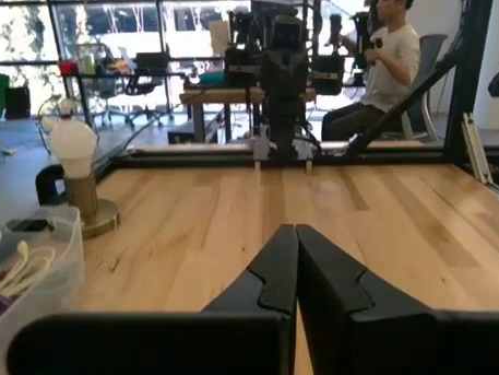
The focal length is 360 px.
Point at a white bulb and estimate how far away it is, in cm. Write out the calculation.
Pixel: (71, 138)
Opposite edges: (73, 119), (73, 178)
Size in pixels = 178 - 119 = 59 px
Actual size: about 7.9 cm
Distance = focal length * actual size / size in pixels = 360 * 7.9 / 59 = 48.2 cm
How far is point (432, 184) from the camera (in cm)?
64.0
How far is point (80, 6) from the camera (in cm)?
405.1
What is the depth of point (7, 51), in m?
4.21
